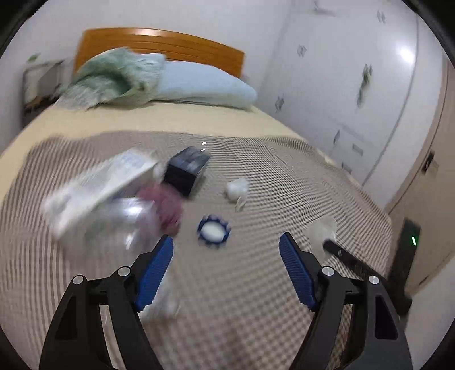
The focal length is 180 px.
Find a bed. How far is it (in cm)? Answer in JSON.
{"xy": [256, 313], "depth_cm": 19.0}
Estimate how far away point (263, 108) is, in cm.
202.2
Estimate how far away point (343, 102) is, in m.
1.171
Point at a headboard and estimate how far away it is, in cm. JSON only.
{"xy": [171, 45], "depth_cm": 110.7}
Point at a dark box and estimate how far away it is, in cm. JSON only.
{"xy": [186, 168], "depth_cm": 30.6}
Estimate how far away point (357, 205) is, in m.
0.599
